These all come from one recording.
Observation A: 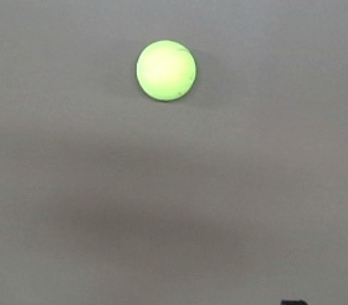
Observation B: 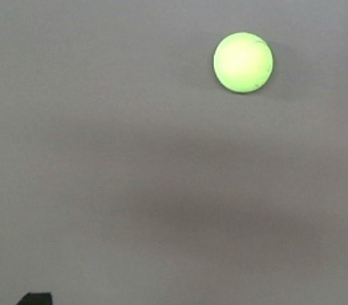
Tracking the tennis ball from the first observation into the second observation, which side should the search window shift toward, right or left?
right
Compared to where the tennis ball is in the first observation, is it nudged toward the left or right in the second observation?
right
